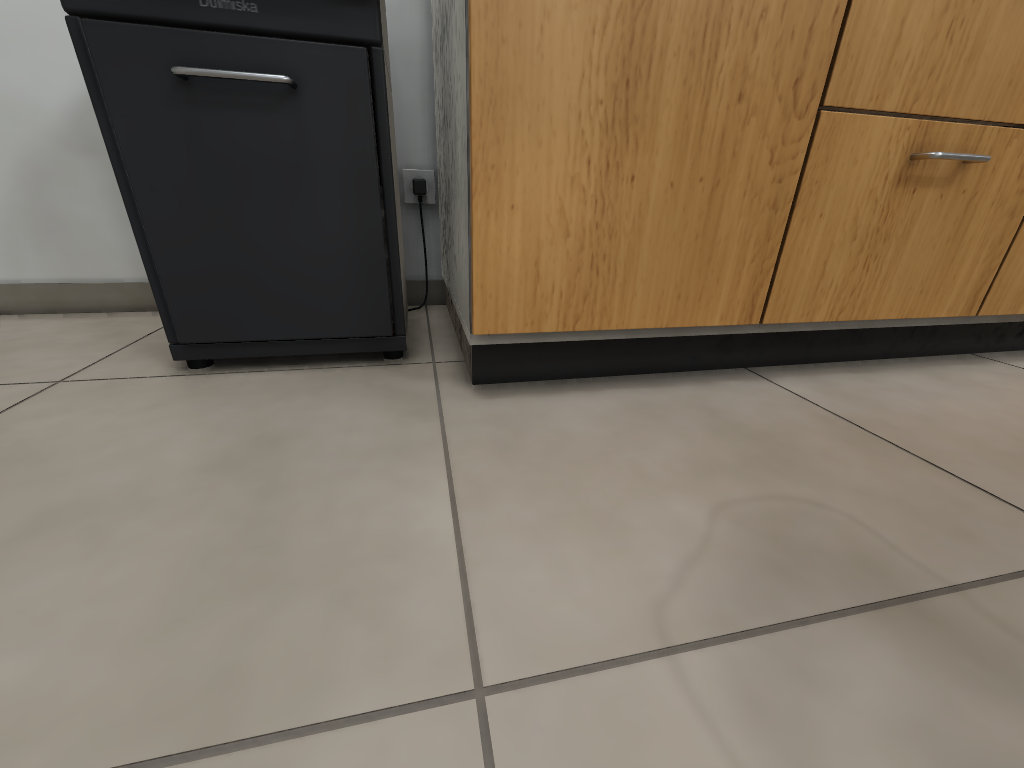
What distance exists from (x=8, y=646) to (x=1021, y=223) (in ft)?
4.717

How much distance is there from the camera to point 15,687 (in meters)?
0.268

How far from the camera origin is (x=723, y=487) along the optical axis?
0.480 metres

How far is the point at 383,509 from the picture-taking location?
43.0cm

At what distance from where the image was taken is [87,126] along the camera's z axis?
0.932m

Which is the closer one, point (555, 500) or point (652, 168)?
point (555, 500)

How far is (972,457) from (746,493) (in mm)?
358

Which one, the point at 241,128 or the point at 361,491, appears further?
the point at 241,128

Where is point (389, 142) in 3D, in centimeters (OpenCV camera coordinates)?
(-19.8, -39.0, 67.3)

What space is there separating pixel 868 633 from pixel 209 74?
0.939 meters

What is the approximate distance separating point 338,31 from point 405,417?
56.8 centimetres

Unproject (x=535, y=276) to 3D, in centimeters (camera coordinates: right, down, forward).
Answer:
(3.4, -15.4, 59.8)

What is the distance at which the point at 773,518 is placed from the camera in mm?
434

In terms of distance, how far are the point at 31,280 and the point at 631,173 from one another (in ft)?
4.651

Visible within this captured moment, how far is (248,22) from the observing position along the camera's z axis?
579mm

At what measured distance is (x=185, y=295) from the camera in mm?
685

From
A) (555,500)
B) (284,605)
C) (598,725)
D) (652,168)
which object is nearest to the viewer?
(598,725)

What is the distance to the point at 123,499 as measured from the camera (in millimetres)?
433

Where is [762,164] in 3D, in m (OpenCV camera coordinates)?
(0.363, -0.318, 0.604)

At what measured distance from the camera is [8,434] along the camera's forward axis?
539 mm

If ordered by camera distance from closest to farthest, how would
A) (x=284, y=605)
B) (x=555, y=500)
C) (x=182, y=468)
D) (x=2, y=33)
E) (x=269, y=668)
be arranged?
(x=269, y=668) → (x=284, y=605) → (x=555, y=500) → (x=182, y=468) → (x=2, y=33)

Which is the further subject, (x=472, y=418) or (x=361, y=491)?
(x=472, y=418)

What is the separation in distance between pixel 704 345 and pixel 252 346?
83.6cm
